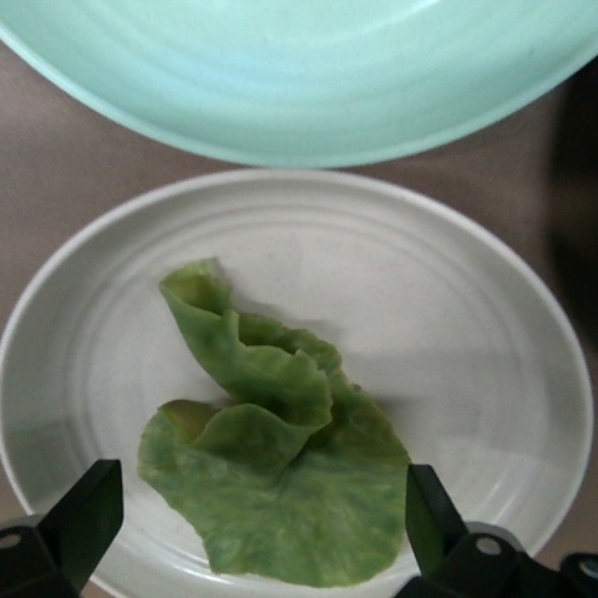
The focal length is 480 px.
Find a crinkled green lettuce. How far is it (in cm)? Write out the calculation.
Position in the image: (287, 479)
Edges: (159, 410), (397, 440)
Span in pixels = √((397 − 159)² + (440 − 410)²) = 240 px
True span ≈ 8.7 cm
Depth = focal length × true span ÷ span in pixels = 480 × 8.7 ÷ 240 = 17.4 cm
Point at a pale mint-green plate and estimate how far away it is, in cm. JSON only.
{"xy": [318, 84], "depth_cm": 12.6}
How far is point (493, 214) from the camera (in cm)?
15.2
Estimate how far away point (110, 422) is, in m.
0.182
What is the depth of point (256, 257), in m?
0.152
